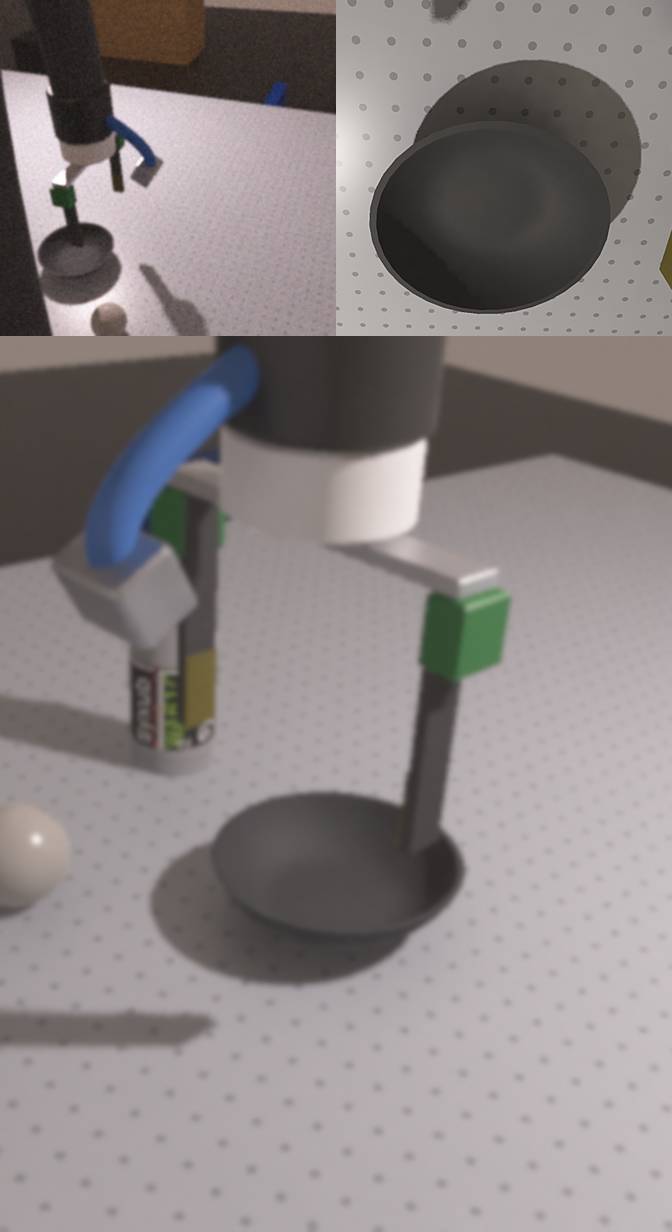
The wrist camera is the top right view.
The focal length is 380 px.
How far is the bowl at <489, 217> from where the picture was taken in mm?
193
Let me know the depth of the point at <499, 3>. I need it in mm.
149
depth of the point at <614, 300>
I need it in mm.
235
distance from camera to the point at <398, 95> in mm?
162
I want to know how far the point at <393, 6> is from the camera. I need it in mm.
145
